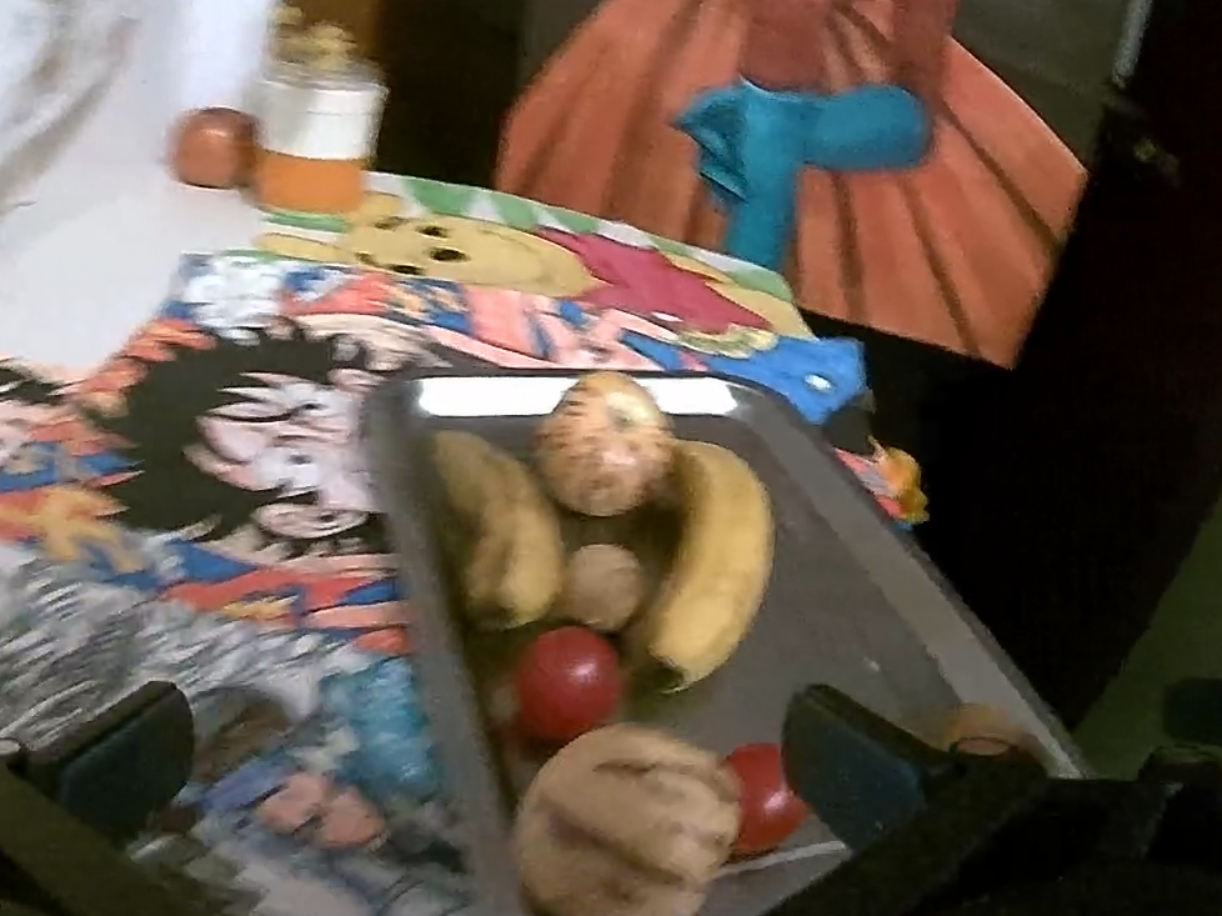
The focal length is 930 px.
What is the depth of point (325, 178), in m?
0.60
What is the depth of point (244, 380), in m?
0.41
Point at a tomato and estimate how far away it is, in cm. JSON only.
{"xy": [567, 684], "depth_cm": 24.7}
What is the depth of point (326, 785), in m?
0.22
